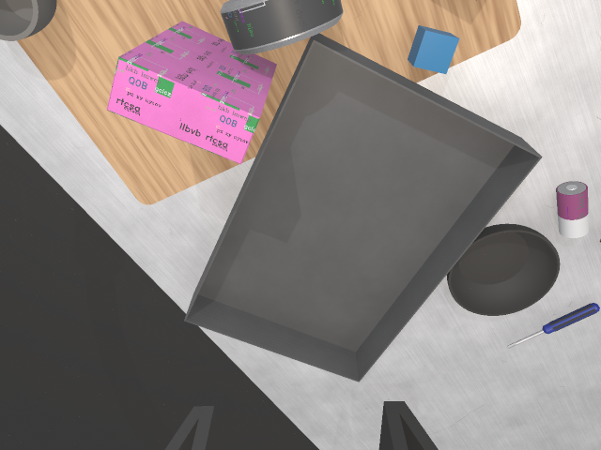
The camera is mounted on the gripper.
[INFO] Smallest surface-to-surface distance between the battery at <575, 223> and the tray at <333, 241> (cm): 6
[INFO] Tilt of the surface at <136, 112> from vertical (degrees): 90
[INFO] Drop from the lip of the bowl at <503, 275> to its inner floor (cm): 3
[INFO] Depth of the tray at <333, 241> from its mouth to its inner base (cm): 4
